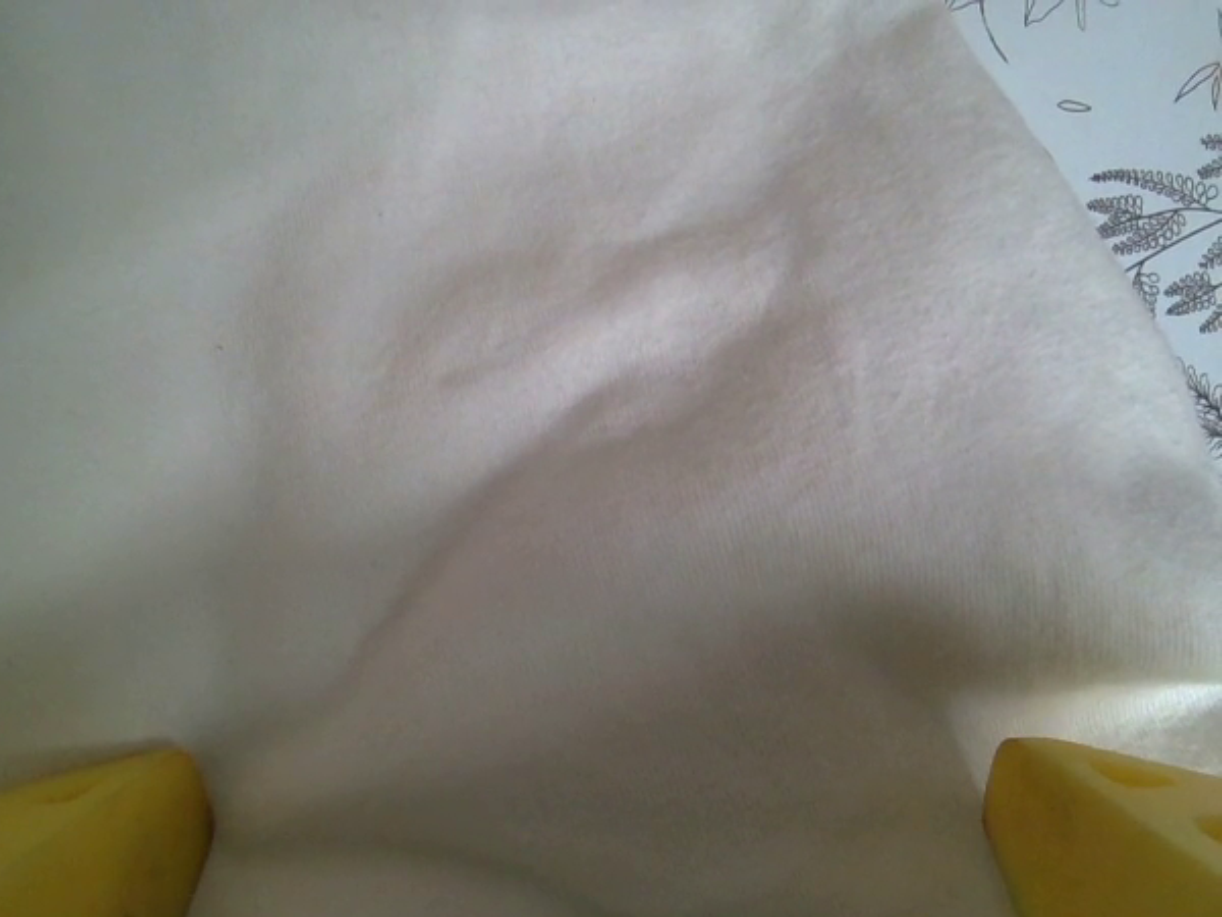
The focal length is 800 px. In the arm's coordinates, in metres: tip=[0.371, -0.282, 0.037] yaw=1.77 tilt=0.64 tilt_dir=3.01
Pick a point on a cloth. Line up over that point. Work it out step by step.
Cloth: pixel (581, 437)
Where the gripper would land: (565, 757)
Offset right in the image ~ 0.003 m
Offset up in the image ~ 0.045 m
Image right, in the arm's axes = (cos(yaw), sin(yaw)) = (cos(1.77), sin(1.77)) = (-0.198, 0.980)
Image up, in the arm's axes = (-sin(yaw), cos(yaw)) = (-0.980, -0.198)
Move = offset right * image right + offset up * image up = 0.003 * (-0.198, 0.980) + 0.045 * (-0.980, -0.198) = (-0.045, -0.006) m
Goal = tip + move = (0.371, -0.282) + (-0.045, -0.006) = (0.326, -0.288) m
Distance to move = sqrt((-0.045)**2 + (-0.006)**2) = 0.045 m
Lined up already (within 0.02 m)? 0.045 >= 0.02, so no
